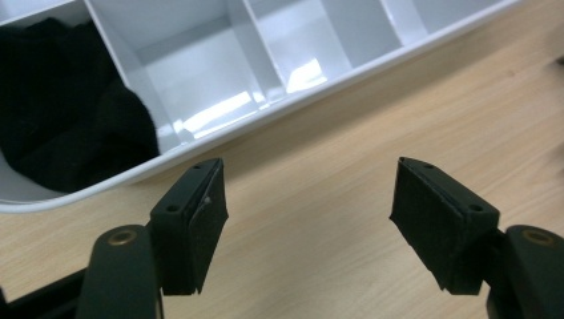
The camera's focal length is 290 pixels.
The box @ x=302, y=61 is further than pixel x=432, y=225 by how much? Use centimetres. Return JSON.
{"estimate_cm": 10.9}
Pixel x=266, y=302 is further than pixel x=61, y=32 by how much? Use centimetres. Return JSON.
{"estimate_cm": 5.4}
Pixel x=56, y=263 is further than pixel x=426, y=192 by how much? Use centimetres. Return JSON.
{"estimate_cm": 8.3}
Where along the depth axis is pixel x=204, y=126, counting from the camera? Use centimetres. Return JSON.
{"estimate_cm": 17.7}
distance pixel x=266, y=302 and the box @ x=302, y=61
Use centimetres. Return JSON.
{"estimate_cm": 15.5}
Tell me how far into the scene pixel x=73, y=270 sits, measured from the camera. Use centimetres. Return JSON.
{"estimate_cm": 16.5}
